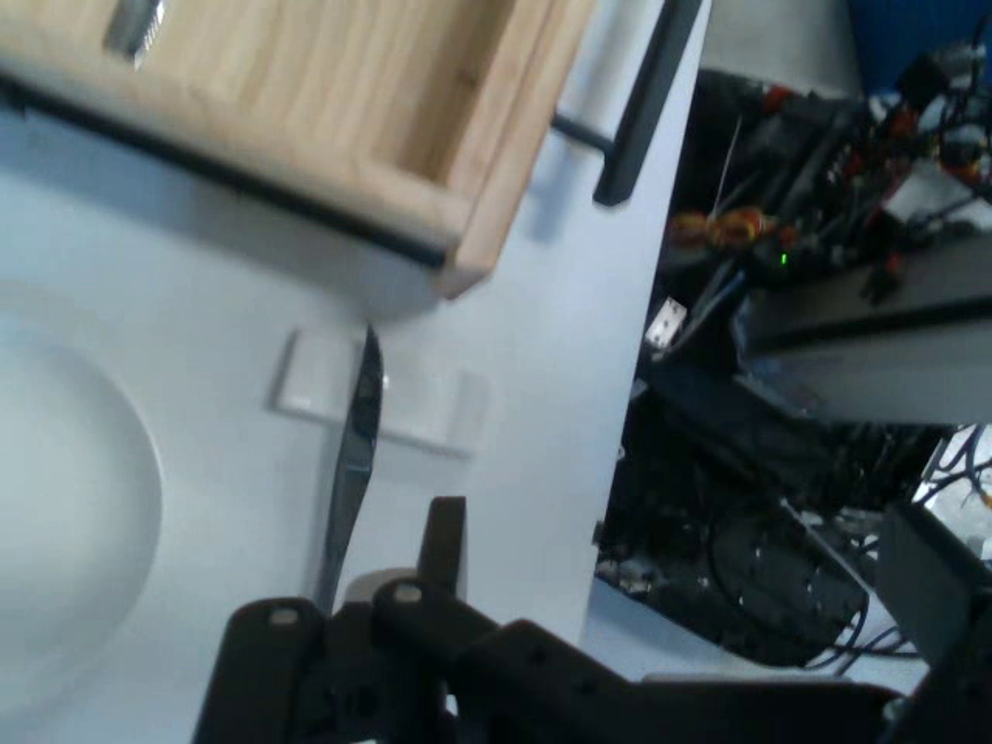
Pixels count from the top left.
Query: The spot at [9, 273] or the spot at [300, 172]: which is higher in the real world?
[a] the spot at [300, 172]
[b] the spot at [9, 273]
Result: a
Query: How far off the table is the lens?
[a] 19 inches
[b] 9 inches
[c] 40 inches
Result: a
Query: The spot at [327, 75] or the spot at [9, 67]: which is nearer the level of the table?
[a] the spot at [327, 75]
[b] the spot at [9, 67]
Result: a
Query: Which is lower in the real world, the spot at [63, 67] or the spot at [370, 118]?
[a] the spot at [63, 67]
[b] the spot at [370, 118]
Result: b
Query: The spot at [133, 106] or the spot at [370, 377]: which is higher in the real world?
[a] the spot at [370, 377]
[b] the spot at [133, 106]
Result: b
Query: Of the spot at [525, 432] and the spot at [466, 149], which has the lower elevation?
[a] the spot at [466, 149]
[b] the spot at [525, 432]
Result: b
